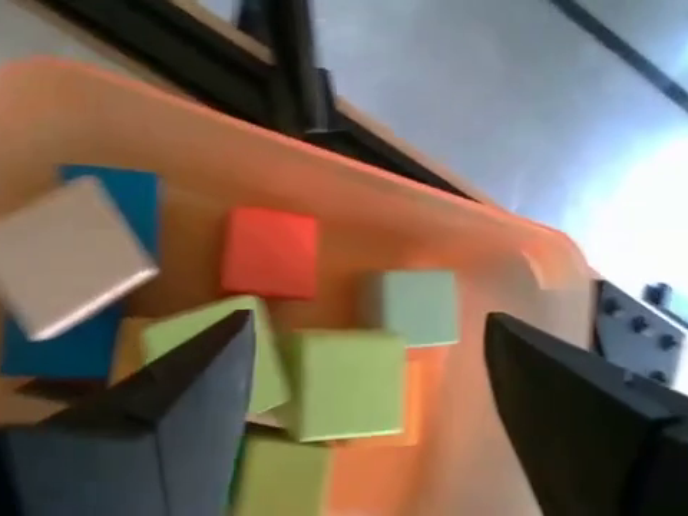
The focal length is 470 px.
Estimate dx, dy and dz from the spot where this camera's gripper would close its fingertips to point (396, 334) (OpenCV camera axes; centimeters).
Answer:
(1.2, 0.8, 5.0)

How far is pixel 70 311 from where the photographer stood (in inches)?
4.54

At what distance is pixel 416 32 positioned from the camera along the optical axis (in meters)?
1.321

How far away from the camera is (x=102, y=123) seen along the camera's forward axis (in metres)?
0.123

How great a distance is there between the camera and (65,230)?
0.381 ft

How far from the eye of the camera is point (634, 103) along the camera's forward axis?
1.659 meters

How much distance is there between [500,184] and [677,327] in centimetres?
120.6

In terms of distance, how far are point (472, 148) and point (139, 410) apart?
1.400 meters

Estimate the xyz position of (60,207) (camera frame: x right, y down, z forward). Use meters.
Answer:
(-0.073, -0.013, 0.116)

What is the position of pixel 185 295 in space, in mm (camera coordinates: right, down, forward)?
(-61, 15, 177)

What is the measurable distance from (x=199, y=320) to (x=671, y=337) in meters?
0.243

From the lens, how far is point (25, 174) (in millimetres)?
123

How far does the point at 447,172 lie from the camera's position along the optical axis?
0.210m

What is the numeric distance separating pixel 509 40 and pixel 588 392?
5.332 ft

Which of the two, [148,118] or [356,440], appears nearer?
[148,118]

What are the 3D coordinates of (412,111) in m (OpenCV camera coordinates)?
(0.186, -0.405, 1.292)

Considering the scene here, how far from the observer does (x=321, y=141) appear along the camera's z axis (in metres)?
0.195

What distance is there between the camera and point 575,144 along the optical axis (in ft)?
5.017

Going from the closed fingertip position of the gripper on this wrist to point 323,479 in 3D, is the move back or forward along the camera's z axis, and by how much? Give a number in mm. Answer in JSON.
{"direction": "forward", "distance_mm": 34}

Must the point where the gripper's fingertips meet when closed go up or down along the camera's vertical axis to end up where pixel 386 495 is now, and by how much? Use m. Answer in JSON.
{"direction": "down", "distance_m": 0.080}

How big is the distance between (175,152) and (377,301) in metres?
0.086

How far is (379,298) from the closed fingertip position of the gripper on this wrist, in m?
0.062

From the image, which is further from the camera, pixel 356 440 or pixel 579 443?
pixel 356 440

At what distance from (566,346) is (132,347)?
105mm

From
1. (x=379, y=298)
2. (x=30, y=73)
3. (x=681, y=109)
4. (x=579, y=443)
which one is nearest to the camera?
(x=579, y=443)

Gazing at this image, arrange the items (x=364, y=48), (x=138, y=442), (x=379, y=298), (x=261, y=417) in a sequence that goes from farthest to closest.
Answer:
1. (x=364, y=48)
2. (x=379, y=298)
3. (x=261, y=417)
4. (x=138, y=442)
